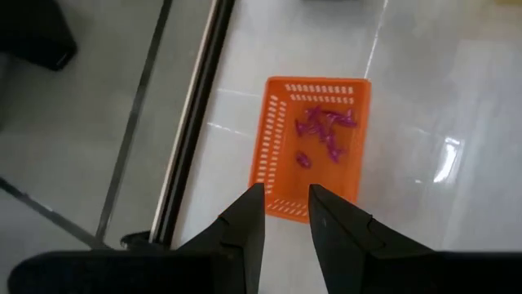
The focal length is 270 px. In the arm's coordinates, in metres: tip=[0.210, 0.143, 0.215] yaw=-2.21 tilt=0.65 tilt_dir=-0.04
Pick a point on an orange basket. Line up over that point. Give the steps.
Orange basket: pixel (294, 94)
Spot straight below the gripper: (346, 196)
Gap right in the image ≈ -0.051 m
Gap up in the image ≈ 0.123 m
Image right, in the arm's axes = (cos(yaw), sin(yaw)) = (cos(-2.21), sin(-2.21)) = (-0.597, -0.803)
Image up, in the arm's axes = (-sin(yaw), cos(yaw)) = (0.803, -0.597)
Move = gap right × image right + gap up × image up = -0.051 × (-0.597, -0.803) + 0.123 × (0.803, -0.597) = (0.129, -0.032) m
Target = tip + move = (0.210, 0.143) + (0.129, -0.032) = (0.339, 0.111) m
Distance to move = √(0.129² + (-0.032)²) = 0.133 m
Lined up before the move (within 0.02 m)? 0.133 ≥ 0.02, so no
